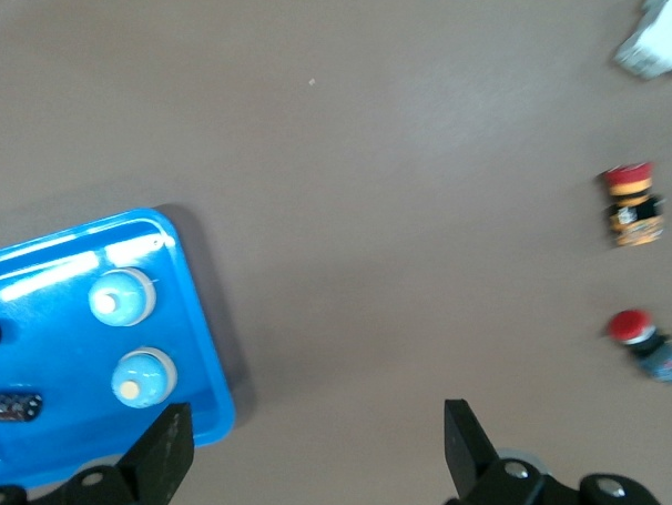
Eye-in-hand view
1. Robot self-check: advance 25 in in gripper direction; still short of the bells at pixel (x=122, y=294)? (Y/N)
N
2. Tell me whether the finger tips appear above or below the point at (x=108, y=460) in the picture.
above
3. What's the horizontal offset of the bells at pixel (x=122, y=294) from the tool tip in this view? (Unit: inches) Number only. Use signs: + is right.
-8.6
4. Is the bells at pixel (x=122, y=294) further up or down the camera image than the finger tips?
up
